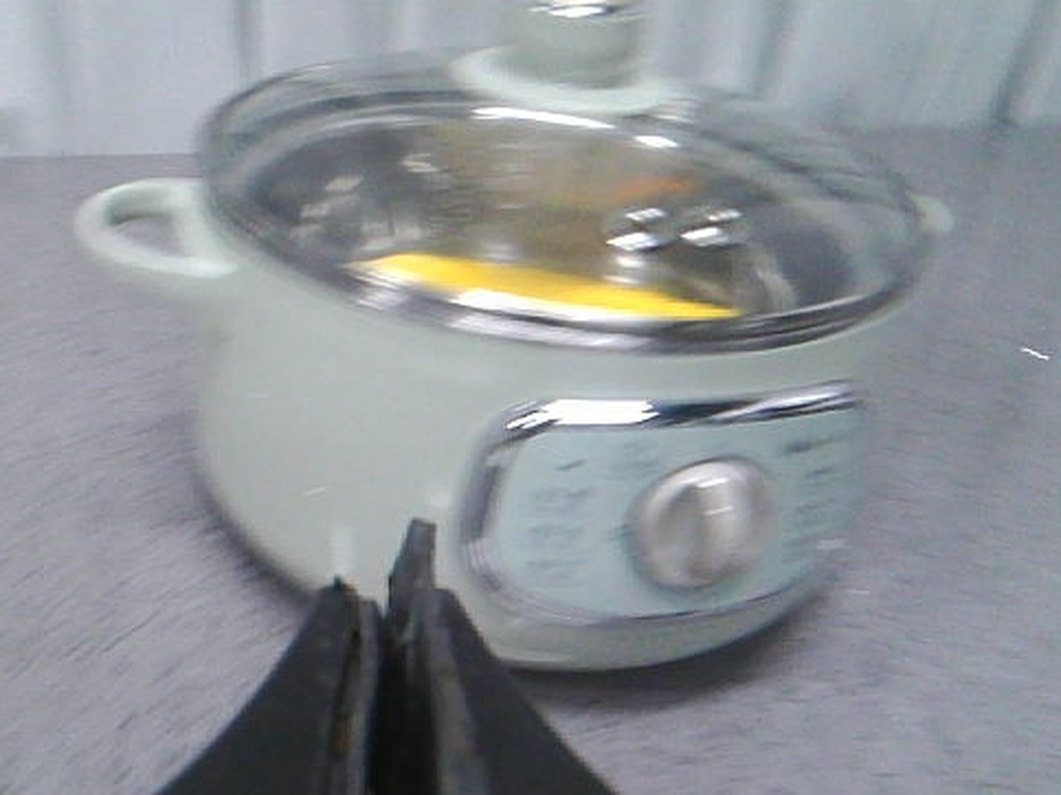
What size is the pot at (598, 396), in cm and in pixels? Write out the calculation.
Physical size ~ 24.5 cm
Opposite edges: (211, 120), (842, 544)
Apparent size = sqrt((842 - 211)**2 + (544 - 120)**2) = 760 px
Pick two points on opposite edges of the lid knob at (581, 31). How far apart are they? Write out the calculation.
Physical size ~ 4.0 cm
Opposite edges: (507, 21), (637, 39)
Apparent size = sqrt((637 - 507)**2 + (39 - 21)**2) = 131 px
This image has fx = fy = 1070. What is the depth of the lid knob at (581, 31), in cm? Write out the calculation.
Depth = focal length * physical size / apparent size = 1070 * 4.0 / 131 = 32.7 cm
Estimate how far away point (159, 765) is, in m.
0.313
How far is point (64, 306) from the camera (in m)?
0.540
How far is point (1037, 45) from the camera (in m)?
0.904
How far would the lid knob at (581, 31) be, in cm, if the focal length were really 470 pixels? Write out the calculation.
Depth = focal length * physical size / apparent size = 470 * 4.0 / 131 = 14.4 cm
